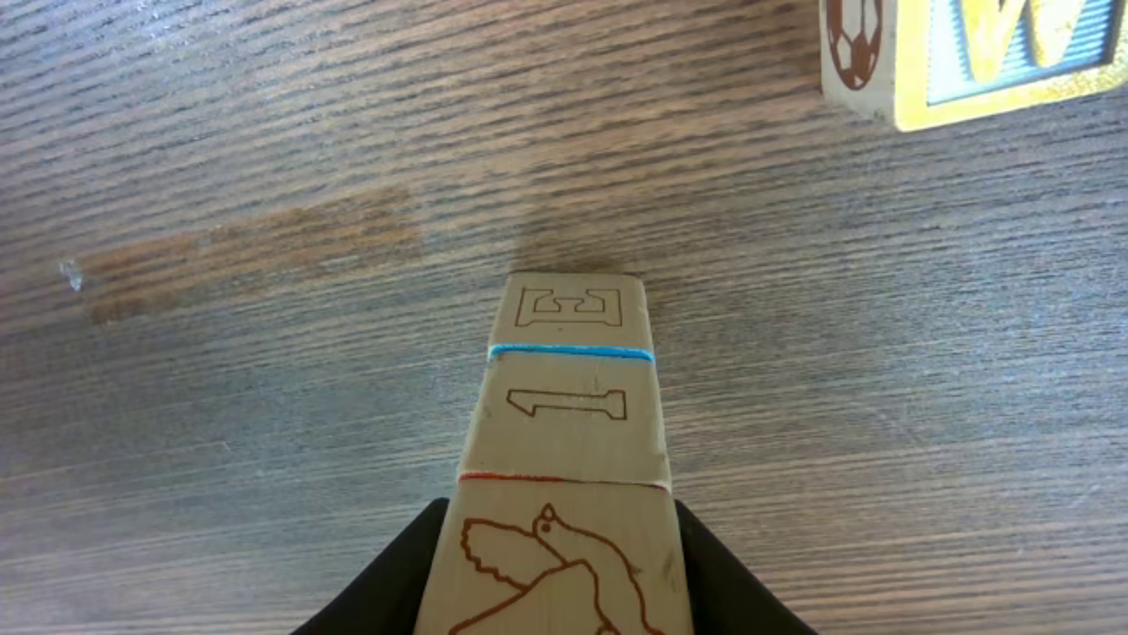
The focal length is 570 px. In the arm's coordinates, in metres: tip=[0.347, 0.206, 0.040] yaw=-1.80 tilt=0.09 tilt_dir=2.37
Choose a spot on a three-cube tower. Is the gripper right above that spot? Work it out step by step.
Three-cube tower: at (568, 397)
Going straight down, the gripper lands at: (569, 357)
Error right in the image ≈ 0.002 m
Error up in the image ≈ 0.020 m (as if seen from straight overhead; perspective puts the point's pixel below the landing spot)
Image right, in the arm's axes = (cos(yaw), sin(yaw)) = (cos(-1.80), sin(-1.80)) = (-0.227, -0.974)
Image up, in the arm's axes = (-sin(yaw), cos(yaw)) = (0.974, -0.227)
Move = error right * image right + error up * image up = 0.002 * (-0.227, -0.974) + 0.020 * (0.974, -0.227) = (0.019, -0.006) m
Target = tip + move = (0.347, 0.206) + (0.019, -0.006) = (0.366, 0.200) m
Length of the move = sqrt(0.019^2 + (-0.006)^2) = 0.01992 m
Lined up (within 0.02 m)? 0.01992 < 0.02, so yes
